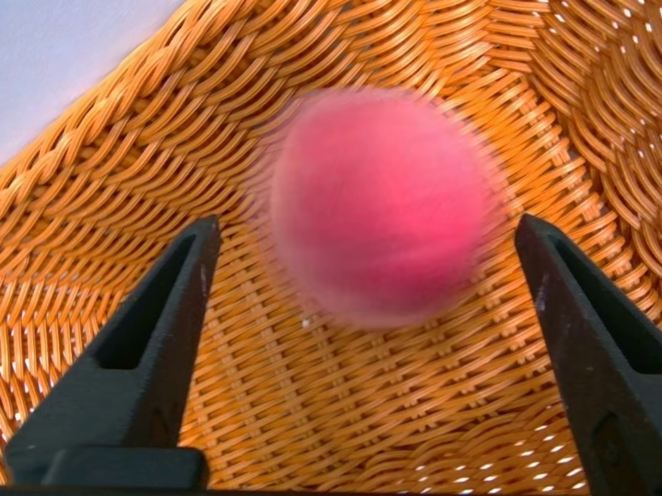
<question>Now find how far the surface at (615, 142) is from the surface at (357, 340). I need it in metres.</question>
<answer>roughly 0.121 metres</answer>
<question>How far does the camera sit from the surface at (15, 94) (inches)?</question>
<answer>roughly 5.4 inches</answer>
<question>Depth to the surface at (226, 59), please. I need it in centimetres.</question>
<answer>roughly 14.7 centimetres</answer>
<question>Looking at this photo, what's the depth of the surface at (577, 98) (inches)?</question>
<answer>roughly 6.2 inches</answer>
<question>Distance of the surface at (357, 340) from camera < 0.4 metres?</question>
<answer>yes</answer>
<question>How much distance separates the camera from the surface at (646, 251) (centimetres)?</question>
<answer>roughly 15.7 centimetres</answer>
